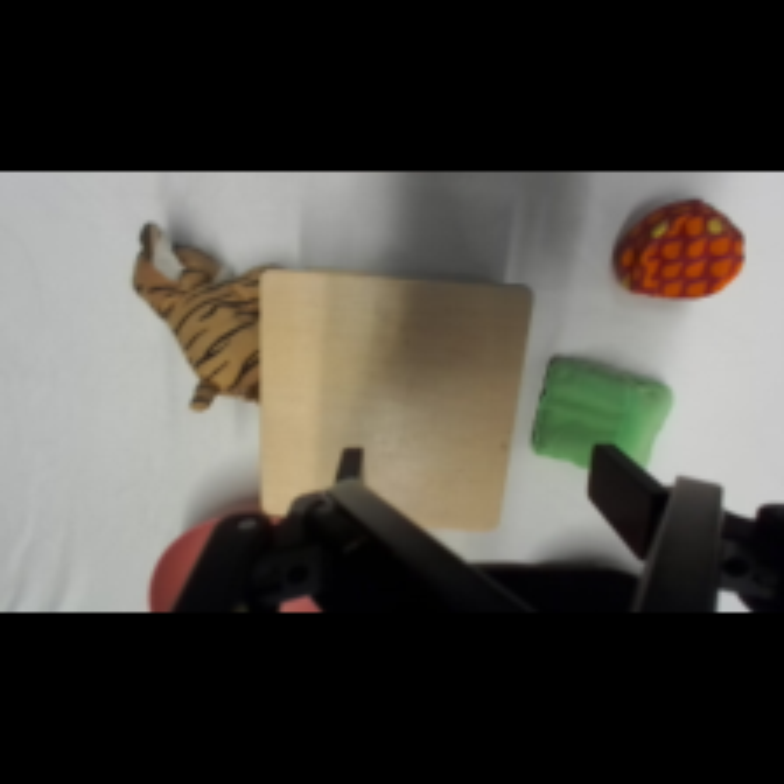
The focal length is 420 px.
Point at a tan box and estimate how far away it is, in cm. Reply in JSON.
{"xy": [393, 397], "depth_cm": 25.0}
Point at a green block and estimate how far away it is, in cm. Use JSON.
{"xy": [600, 411], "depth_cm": 31.7}
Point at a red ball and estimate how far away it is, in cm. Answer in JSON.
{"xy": [680, 250], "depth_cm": 28.0}
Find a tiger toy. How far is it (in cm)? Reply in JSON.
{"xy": [197, 320], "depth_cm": 27.9}
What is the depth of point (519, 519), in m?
0.38
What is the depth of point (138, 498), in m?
0.39
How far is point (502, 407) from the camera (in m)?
0.25
